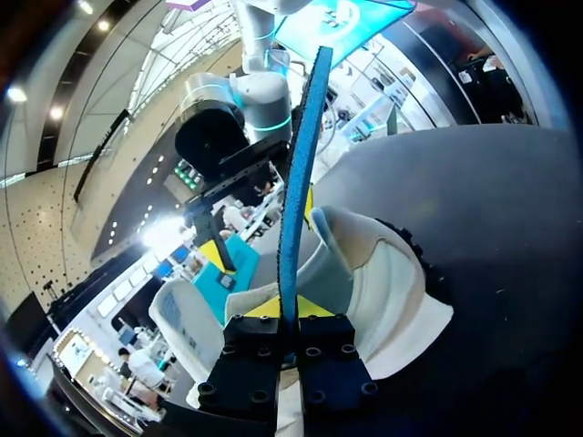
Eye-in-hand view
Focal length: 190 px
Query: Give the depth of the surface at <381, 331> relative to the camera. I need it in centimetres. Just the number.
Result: 8.8
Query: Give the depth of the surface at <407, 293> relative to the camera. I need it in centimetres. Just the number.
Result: 8.9
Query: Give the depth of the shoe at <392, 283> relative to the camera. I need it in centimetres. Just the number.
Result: 9.1
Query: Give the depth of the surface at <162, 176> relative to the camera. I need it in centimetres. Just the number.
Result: 514.2
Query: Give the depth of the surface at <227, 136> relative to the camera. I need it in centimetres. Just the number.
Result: 17.5
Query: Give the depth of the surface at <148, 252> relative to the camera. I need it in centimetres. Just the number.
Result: 507.5
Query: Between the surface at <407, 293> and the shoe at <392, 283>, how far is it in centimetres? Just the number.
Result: 1.3
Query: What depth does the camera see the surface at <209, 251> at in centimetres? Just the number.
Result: 17.4
